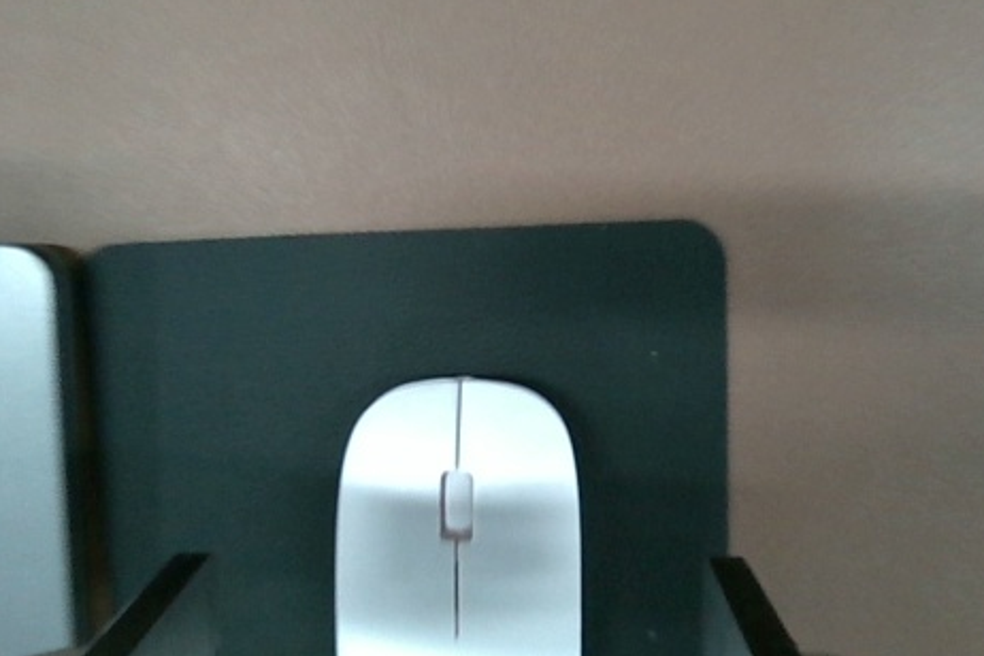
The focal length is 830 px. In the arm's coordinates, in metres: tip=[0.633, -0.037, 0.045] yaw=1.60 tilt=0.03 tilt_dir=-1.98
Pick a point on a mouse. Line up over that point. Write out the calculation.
Mouse: pixel (458, 495)
Where the gripper would land: (471, 548)
Gap right in the picture ≈ -0.003 m
Gap up in the picture ≈ 0.012 m
Picture right, in the arm's axes = (cos(yaw), sin(yaw)) = (cos(1.60), sin(1.60)) = (-0.029, 1.000)
Picture up, in the arm's axes = (-sin(yaw), cos(yaw)) = (-1.000, -0.029)
Move = gap right · picture right + gap up · picture up = -0.003 · (-0.029, 1.000) + 0.012 · (-1.000, -0.029) = (-0.012, -0.003) m
Target = tip + move = (0.633, -0.037) + (-0.012, -0.003) = (0.621, -0.040) m
Length of the move = √((-0.012)² + (-0.003)²) = 0.012 m
Already lined up (within 0.02 m)? 0.012 < 0.02, so yes
